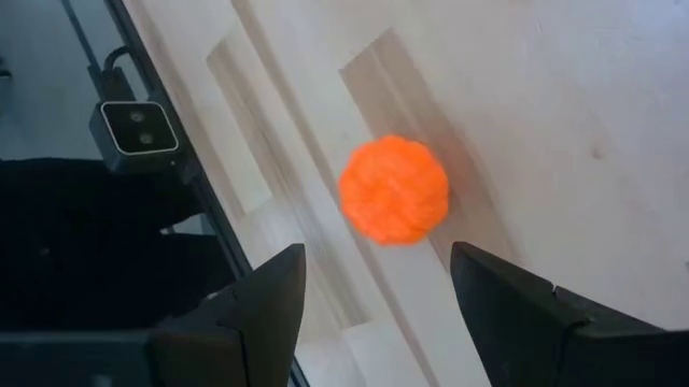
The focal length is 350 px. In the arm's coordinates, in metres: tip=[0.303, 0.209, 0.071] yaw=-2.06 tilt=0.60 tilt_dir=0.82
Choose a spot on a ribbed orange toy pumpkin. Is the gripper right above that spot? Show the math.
Ribbed orange toy pumpkin: pixel (393, 178)
Where the gripper would land: (437, 217)
Offset right in the image ≈ -0.019 m
Offset up in the image ≈ 0.016 m
Image right, in the arm's axes = (cos(yaw), sin(yaw)) = (cos(-2.06), sin(-2.06)) = (-0.470, -0.883)
Image up, in the arm's axes = (-sin(yaw), cos(yaw)) = (0.883, -0.470)
Move = offset right × image right + offset up × image up = -0.019 × (-0.470, -0.883) + 0.016 × (0.883, -0.470) = (0.023, 0.009) m
Target = tip + move = (0.303, 0.209) + (0.023, 0.009) = (0.326, 0.218) m
Length of the move = √(0.023² + 0.009²) = 0.025 m
Lined up (within 0.02 m)? 0.025 ≥ 0.02, so no
